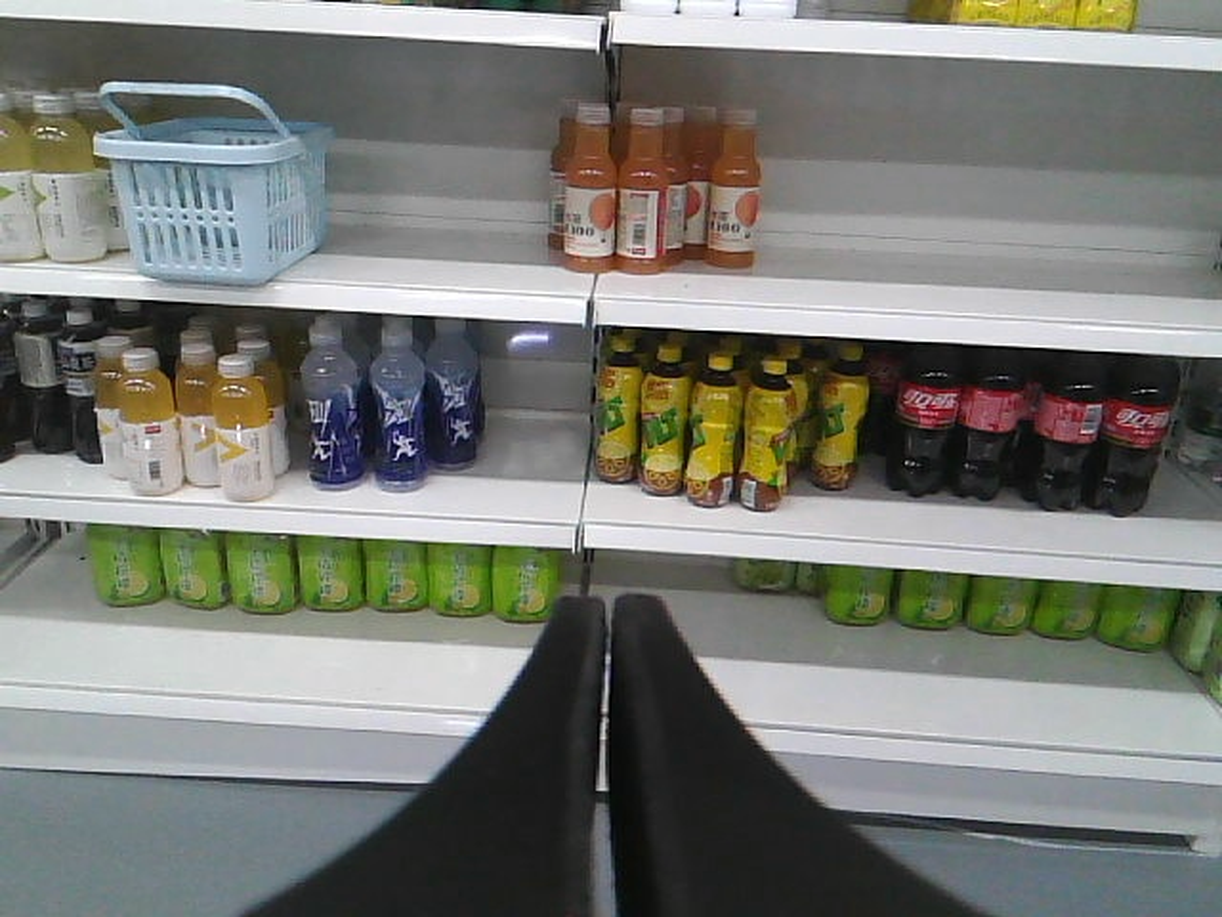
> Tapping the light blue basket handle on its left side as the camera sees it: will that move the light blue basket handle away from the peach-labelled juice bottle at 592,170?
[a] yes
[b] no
b
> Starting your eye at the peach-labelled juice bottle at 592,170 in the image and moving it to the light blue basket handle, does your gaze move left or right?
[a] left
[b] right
a
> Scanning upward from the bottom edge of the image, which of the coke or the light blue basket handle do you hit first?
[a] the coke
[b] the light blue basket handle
a
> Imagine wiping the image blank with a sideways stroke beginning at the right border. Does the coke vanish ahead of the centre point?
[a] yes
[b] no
a
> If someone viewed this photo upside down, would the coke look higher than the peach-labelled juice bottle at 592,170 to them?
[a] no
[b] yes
b
